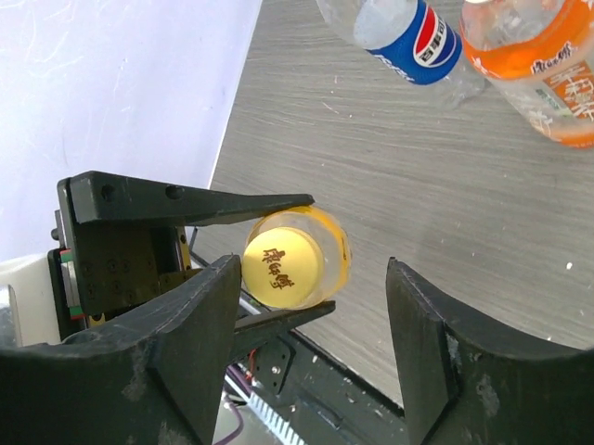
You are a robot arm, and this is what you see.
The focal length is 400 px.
Measuring horizontal pixel position from the image's left edge, is the Pepsi bottle located at [397, 28] nearer to that edge than the orange-drink bottle located at [539, 42]?

yes

In a top-to-bottom list of what's in the photo, would the yellow cap located at [283, 254] be placed after the Pepsi bottle located at [397, 28]?

yes

Starting from the middle of the photo, should the arm slide left or right to avoid the Pepsi bottle located at [397, 28]?

left

Swiping on a touchscreen showing this image from the yellow cap located at [283, 254] straight over to the orange-drink bottle located at [539, 42], would the swipe go right or left?

right

Counting pixel rows from the top of the image, which of the yellow cap located at [283, 254] or the orange-drink bottle located at [539, 42] has the higher row index?

the yellow cap

